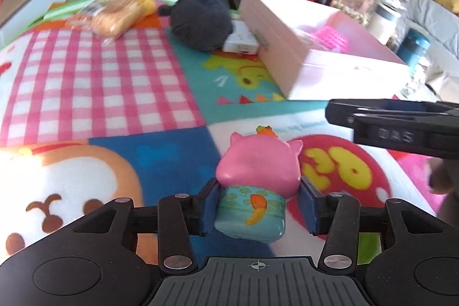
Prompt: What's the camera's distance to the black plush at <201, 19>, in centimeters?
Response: roughly 29.6 centimeters

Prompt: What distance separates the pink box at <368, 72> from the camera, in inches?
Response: roughly 13.1 inches

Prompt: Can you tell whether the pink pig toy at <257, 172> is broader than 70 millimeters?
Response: no

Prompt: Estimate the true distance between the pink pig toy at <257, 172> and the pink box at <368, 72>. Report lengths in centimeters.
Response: roughly 26.3 centimeters

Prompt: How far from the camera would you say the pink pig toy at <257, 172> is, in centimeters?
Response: roughly 13.1 centimeters

